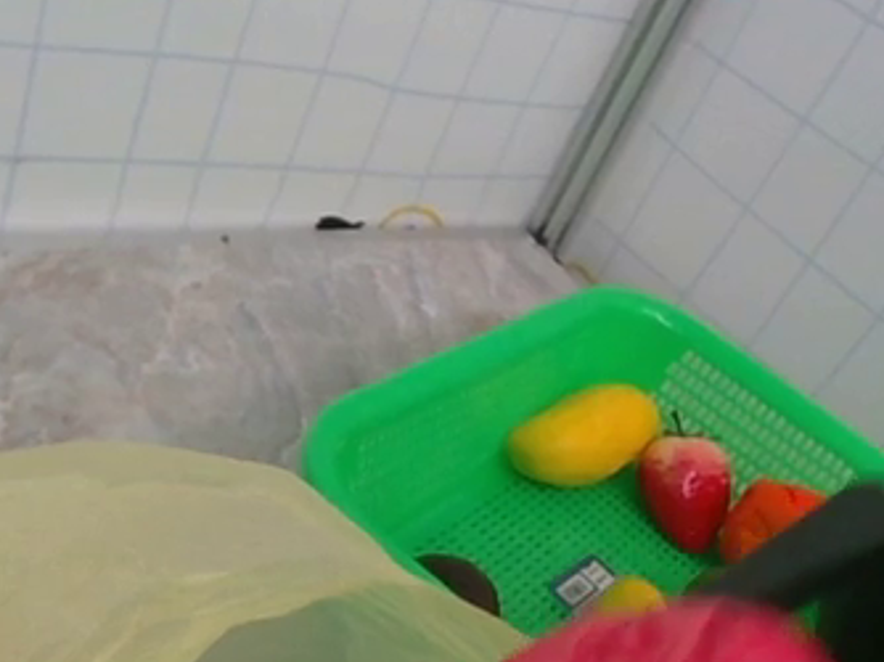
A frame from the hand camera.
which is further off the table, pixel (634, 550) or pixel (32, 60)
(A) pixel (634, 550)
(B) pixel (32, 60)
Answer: B
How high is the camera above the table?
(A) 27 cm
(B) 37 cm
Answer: B
